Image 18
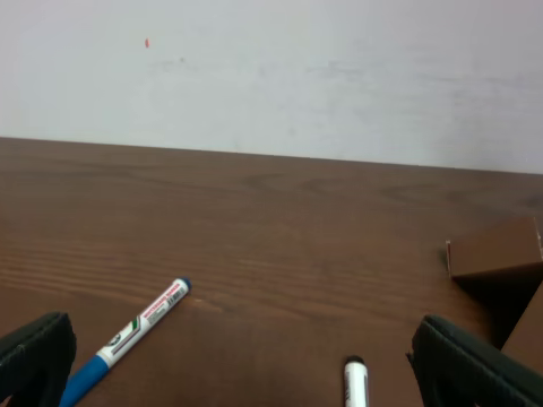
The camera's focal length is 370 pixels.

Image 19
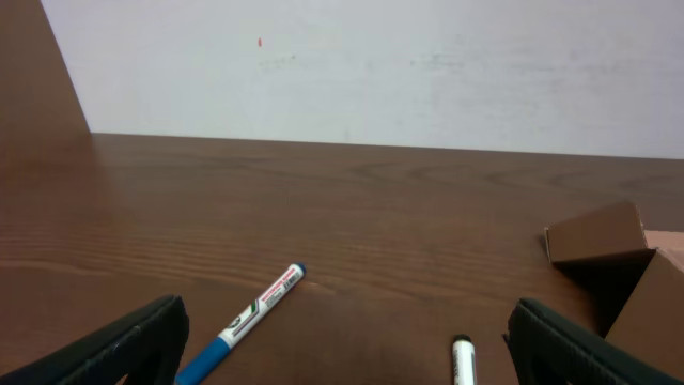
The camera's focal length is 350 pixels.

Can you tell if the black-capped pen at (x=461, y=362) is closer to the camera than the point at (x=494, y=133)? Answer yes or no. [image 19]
Yes.
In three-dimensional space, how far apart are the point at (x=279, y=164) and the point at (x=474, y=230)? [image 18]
28.5 cm or so.
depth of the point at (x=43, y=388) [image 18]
I'd say 8.0 cm.
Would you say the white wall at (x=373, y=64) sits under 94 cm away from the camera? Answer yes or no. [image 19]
Yes.
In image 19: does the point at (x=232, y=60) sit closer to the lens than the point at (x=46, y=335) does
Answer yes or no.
No.
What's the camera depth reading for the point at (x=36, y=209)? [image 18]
That's 43.4 cm.
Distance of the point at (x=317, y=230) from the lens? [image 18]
Close to 44.5 cm.
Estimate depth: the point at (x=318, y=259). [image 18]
About 39.6 cm from the camera.
